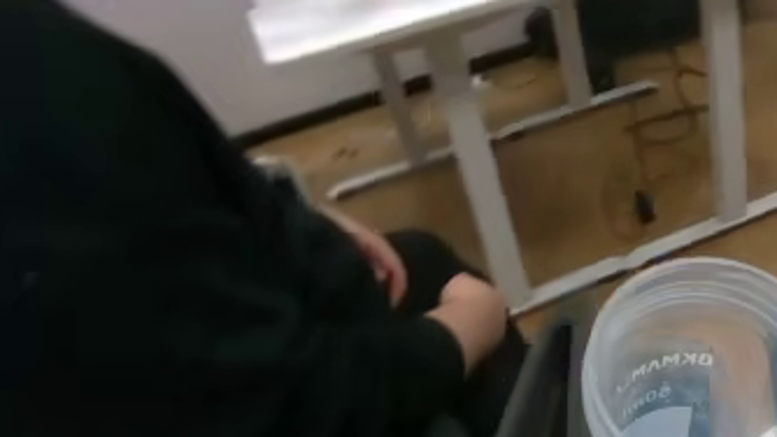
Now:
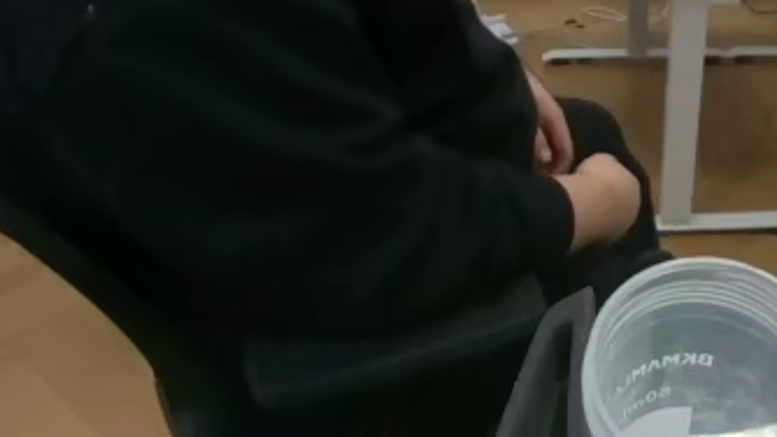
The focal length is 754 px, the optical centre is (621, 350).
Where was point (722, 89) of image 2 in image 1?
[509, 168]
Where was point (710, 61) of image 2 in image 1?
[493, 146]
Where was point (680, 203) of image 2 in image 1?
[516, 284]
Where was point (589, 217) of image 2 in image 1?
[471, 339]
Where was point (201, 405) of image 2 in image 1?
out of view
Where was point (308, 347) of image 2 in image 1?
out of view
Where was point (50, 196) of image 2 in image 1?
out of view
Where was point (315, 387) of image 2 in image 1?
out of view
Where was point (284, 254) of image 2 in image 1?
out of view
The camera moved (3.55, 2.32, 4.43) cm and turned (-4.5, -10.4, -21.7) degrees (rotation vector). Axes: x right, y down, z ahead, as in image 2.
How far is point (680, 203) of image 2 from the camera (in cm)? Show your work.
Match in image 1: (516, 284)
Lens distortion: small
Without the rotation = (516, 284) rotated by (4.5, 10.4, 21.7) degrees = (693, 217)
Parallax in y = 217 - 203 = 14 px
Pixels from centre = 217 - 350 = -133 px
Depth = (focal length × move down - pixels from centre × move ahead) / parallax = (754 × 2.32 - (-133) × 4.43) / 14 = (1749.28 - (-589.19)) / 14 = 2338.47 / 14 = 167.0 cm
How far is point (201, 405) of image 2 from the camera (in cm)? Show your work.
Match in image 1: out of view, so can't triangulate
Depth ≈ 57.1 cm
